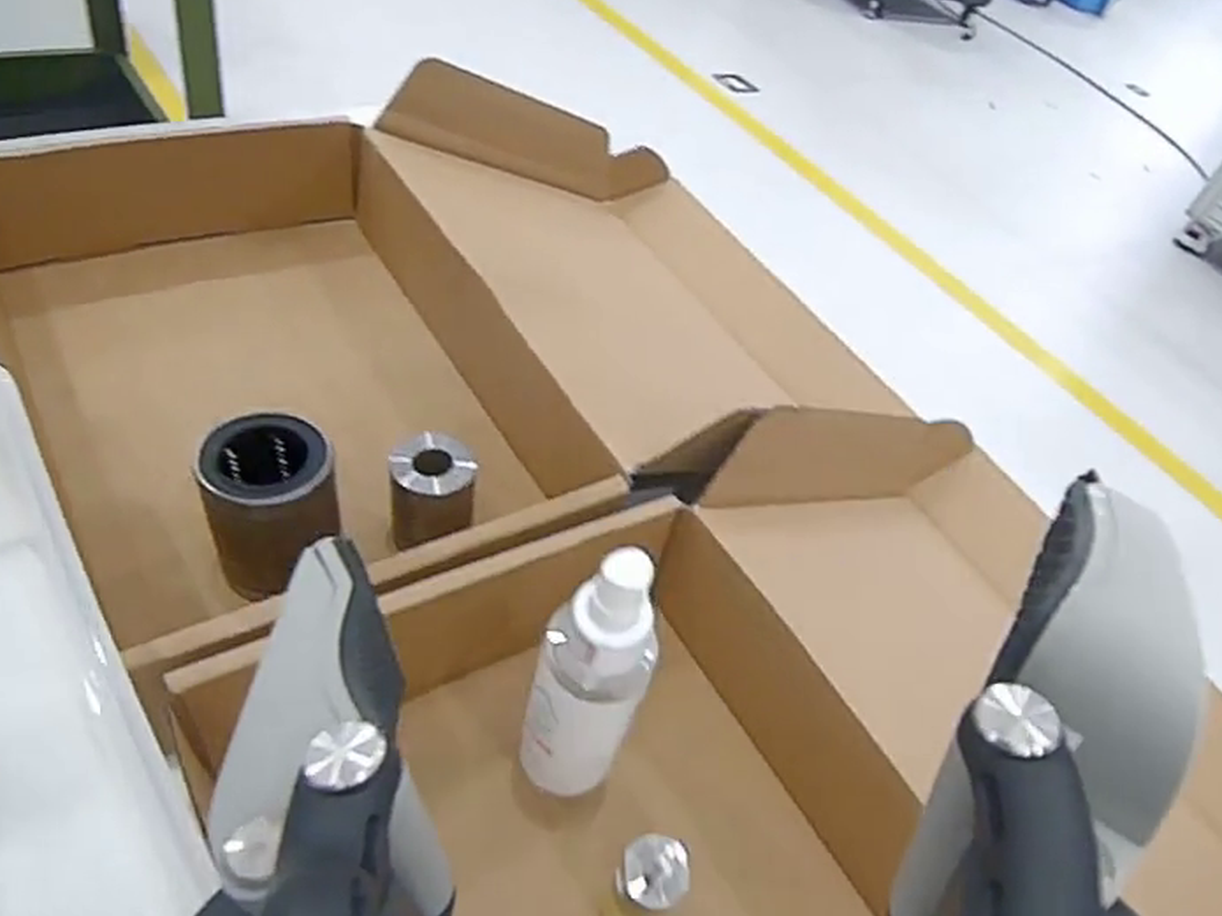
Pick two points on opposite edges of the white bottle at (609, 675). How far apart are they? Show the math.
Real size ≈ 3.9 cm
Edges: (541, 657), (650, 686)
Size in pixels = √((650 - 541)² + (686 - 657)²) = 113 px
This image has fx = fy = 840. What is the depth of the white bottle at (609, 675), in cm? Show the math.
Distance = focal length × real size / size in pixels = 840 × 3.9 / 113 = 29.0 cm
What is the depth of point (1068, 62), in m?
3.74
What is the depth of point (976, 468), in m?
0.54
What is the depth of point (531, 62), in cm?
210.9
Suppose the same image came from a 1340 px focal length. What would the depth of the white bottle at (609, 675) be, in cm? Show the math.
Distance = focal length × real size / size in pixels = 1340 × 3.9 / 113 = 46.2 cm
